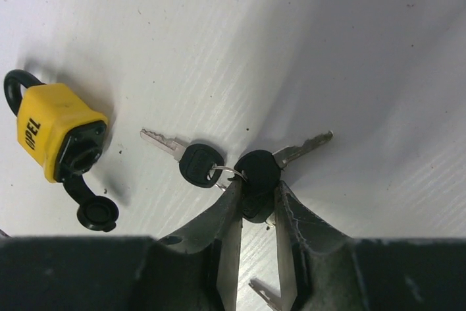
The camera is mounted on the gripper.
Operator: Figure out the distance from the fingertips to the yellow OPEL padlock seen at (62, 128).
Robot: 10.4 centimetres
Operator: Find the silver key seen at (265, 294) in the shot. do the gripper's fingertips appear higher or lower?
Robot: higher
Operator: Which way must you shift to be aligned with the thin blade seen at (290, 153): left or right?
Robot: right
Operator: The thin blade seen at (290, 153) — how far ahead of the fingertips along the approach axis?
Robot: 0.9 centimetres
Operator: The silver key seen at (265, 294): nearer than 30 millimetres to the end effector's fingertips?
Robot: nope
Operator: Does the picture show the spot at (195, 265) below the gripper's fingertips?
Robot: yep
